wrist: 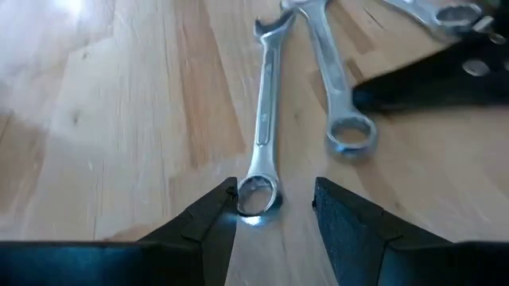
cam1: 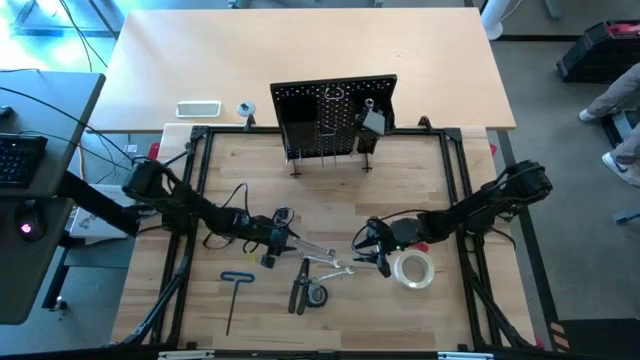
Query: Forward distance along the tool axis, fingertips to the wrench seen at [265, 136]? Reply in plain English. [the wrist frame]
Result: I'd say 1.1 inches.
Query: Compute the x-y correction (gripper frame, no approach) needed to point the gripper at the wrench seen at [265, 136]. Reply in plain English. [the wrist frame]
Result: Shift it 0.2 inches left and 0.6 inches up.
